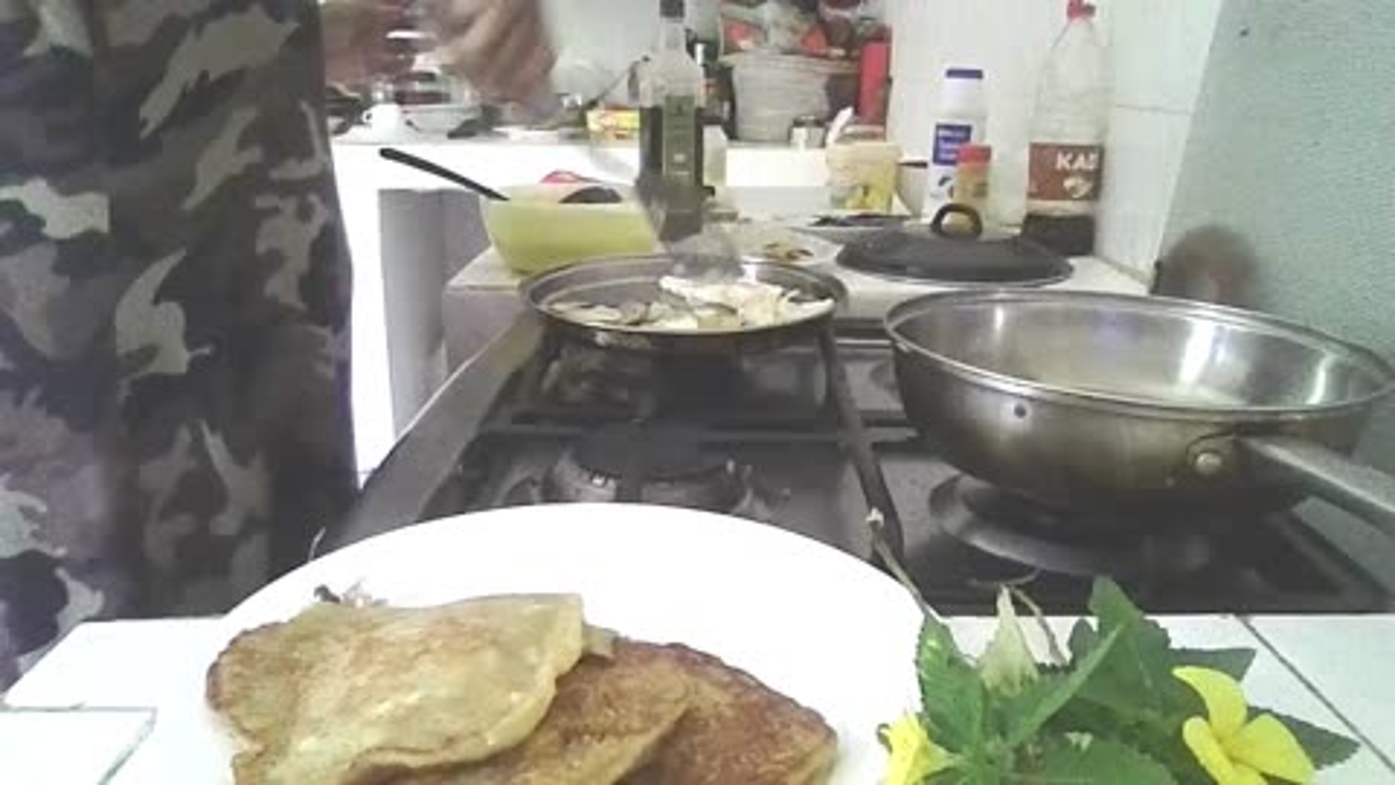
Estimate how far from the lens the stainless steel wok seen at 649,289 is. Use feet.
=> 6.1 feet.
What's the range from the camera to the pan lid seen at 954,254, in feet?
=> 6.6 feet.
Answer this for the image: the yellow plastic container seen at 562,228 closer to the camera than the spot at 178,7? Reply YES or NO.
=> NO.
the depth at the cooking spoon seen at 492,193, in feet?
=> 7.0 feet.
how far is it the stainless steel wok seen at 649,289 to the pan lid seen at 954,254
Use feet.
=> 1.2 feet.
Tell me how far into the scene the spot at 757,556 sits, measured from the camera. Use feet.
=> 4.2 feet.
